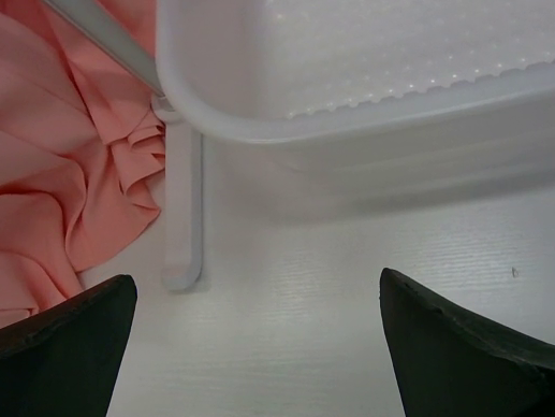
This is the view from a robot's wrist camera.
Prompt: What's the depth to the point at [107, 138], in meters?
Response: 0.402 meters or so.

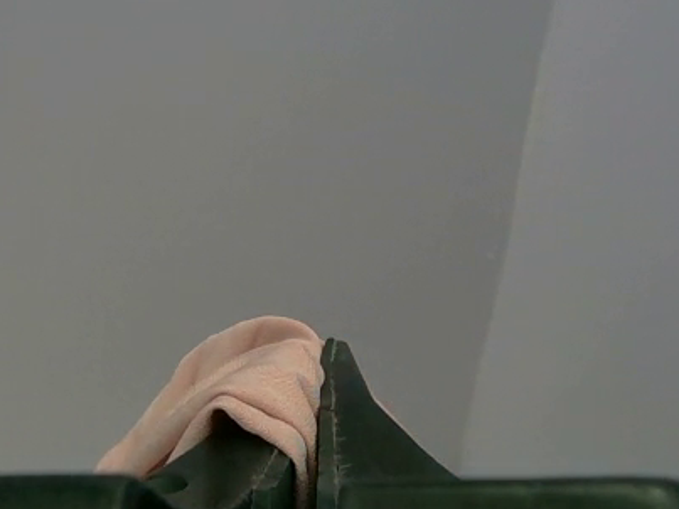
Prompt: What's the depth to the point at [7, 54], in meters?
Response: 0.403 meters or so.

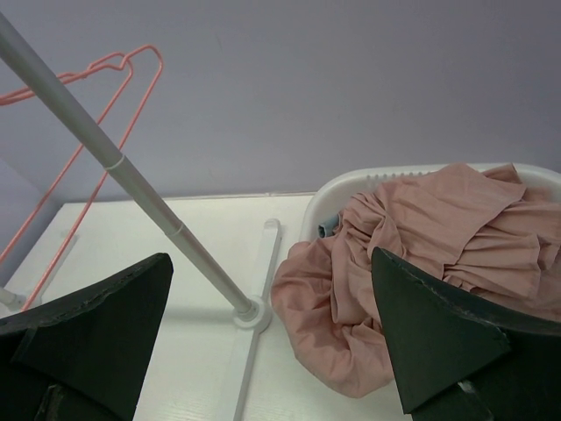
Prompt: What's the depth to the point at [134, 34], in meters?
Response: 0.518 meters or so.

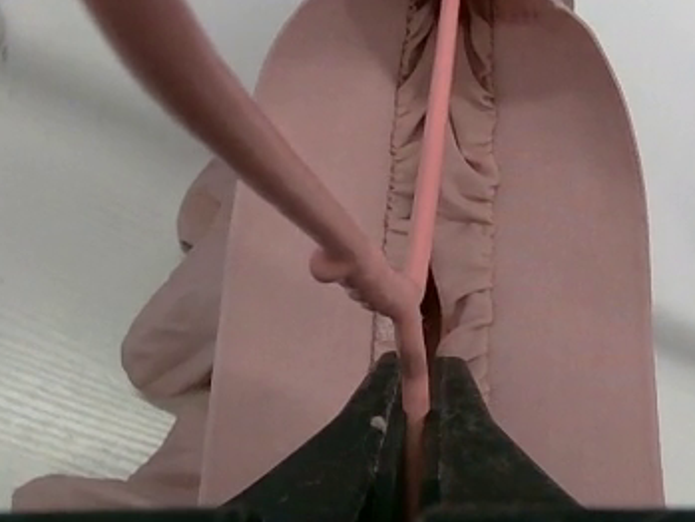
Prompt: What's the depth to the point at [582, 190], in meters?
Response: 0.200 meters or so.

